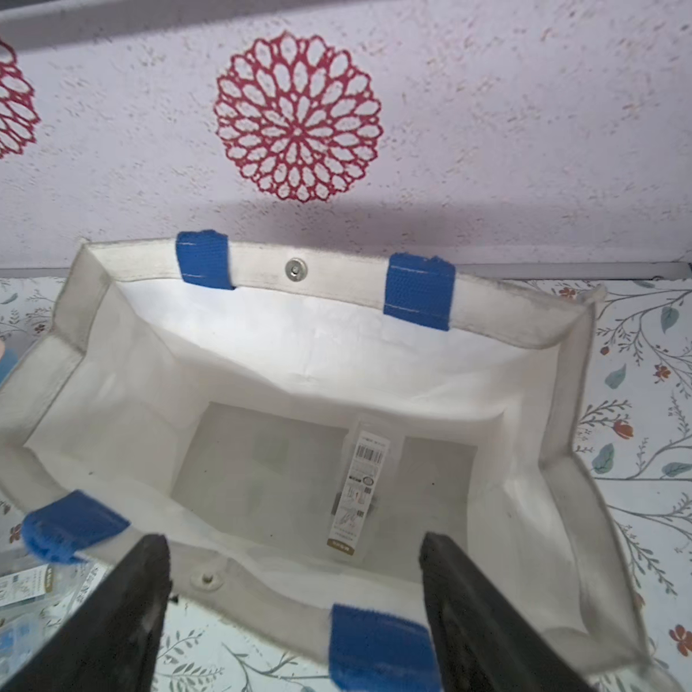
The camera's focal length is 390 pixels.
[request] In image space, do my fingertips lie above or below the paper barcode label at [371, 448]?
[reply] below
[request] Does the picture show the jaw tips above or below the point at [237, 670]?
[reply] above
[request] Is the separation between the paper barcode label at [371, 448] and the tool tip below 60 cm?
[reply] yes
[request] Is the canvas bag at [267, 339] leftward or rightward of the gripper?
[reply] left
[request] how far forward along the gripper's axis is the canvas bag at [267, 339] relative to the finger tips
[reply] 18.9 cm
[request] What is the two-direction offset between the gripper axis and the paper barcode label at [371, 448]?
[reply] 5.9 cm to the right, then 12.5 cm down
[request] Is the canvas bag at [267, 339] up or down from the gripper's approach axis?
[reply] down
